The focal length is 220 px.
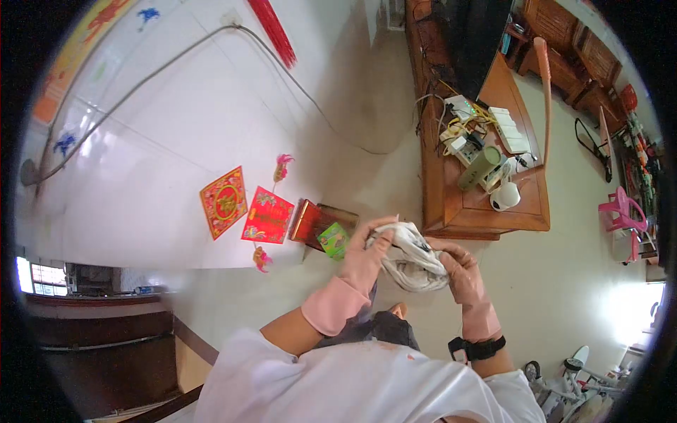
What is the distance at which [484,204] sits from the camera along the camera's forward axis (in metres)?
0.61

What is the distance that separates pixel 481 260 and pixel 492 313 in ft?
3.18

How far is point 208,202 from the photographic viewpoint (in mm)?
461

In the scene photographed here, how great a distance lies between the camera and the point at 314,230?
1.15m

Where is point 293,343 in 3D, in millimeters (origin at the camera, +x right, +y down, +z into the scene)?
(-73, 180, 273)

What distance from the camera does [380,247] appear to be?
0.33 meters

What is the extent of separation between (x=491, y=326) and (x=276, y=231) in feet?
2.64

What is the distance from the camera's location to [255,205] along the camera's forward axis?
66.9cm

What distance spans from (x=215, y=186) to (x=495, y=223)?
84.0 cm

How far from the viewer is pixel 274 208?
2.600 ft

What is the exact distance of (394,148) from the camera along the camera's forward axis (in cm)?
126.0

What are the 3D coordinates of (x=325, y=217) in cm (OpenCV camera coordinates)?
(-10.6, -2.0, 123.1)

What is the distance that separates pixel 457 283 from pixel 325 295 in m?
0.22

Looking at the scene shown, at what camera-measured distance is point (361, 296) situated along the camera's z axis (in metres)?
0.31

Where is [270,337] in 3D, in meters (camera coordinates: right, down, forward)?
(-0.111, 0.177, 0.279)

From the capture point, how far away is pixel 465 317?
12.45 inches
